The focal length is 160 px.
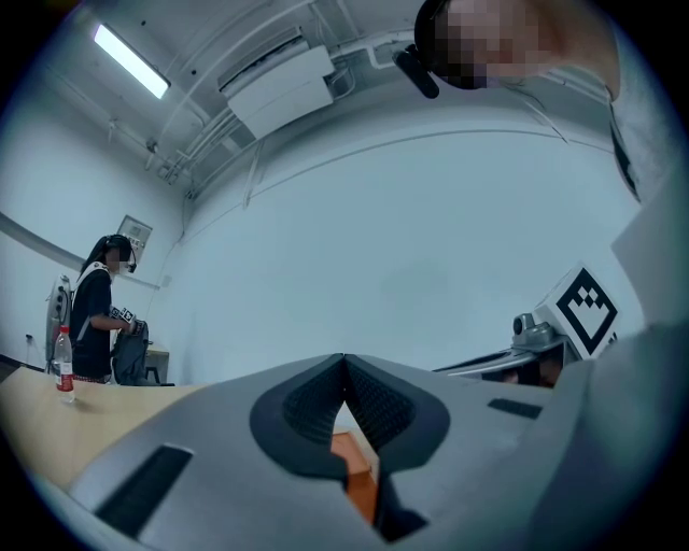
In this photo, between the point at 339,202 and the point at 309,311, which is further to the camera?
the point at 339,202

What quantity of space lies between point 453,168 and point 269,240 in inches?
43.84

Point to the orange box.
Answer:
[362, 474]

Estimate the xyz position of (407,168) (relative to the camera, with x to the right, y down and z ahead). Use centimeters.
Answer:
(33.5, -57.6, 74.9)

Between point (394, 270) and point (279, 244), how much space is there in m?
0.661

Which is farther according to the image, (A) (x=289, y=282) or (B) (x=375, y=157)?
(B) (x=375, y=157)

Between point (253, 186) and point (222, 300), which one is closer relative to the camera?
point (222, 300)

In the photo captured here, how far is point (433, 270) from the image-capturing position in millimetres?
556

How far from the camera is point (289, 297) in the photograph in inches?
29.72

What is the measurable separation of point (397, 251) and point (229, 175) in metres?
2.499

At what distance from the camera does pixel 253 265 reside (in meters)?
0.936

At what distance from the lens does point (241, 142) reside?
1584 mm

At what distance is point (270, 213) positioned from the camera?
1047 millimetres

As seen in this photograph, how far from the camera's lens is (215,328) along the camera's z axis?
0.910 m

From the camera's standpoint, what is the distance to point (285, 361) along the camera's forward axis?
2.137 feet

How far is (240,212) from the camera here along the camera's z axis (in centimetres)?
125.2

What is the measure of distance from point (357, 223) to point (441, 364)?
0.665 meters

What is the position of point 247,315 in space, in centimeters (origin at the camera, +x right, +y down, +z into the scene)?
(-55.0, 22.7, 82.6)
